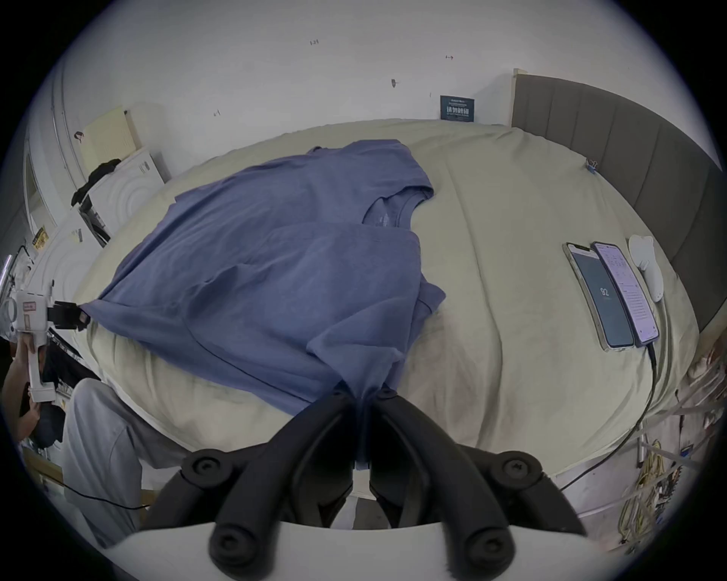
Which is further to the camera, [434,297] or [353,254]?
[353,254]

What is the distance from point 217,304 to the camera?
0.190 metres

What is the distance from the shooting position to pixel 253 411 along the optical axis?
131 mm

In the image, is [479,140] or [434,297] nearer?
[434,297]

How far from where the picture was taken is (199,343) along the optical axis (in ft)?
0.546

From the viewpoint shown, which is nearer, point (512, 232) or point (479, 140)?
point (512, 232)

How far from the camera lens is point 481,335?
144 millimetres

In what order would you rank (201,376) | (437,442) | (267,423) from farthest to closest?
(201,376) > (267,423) > (437,442)

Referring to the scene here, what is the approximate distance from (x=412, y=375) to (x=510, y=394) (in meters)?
0.073

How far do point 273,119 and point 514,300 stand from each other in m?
1.280

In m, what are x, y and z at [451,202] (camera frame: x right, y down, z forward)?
(0.113, -0.114, 0.249)

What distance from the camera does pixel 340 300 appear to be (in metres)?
0.166

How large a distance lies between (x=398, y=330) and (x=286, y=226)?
0.182 m

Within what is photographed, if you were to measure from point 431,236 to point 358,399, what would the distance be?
0.178m

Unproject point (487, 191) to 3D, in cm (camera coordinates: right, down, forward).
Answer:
(18.2, -14.5, 26.0)

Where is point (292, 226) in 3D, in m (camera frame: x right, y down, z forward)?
(-0.083, -0.075, 0.235)

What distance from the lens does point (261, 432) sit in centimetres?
12.1

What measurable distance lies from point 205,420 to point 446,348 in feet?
0.660

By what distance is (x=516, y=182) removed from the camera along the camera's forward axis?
0.902ft

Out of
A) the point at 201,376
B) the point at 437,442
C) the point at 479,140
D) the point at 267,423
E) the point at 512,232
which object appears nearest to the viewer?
the point at 437,442

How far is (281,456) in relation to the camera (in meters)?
0.049

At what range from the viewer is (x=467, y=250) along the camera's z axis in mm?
197

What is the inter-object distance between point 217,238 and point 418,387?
0.309 meters
